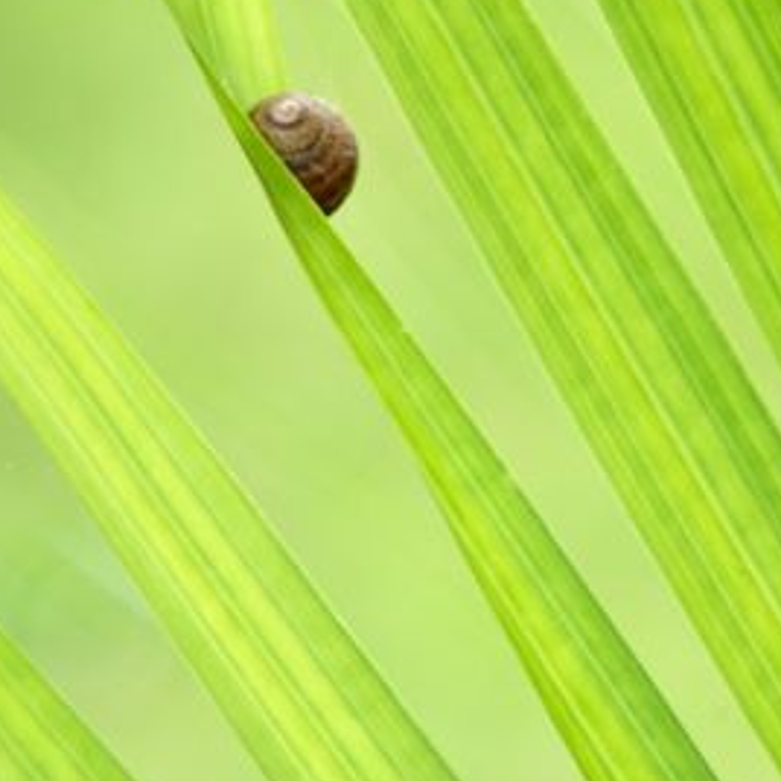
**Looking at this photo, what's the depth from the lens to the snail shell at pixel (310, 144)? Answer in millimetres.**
393 mm.

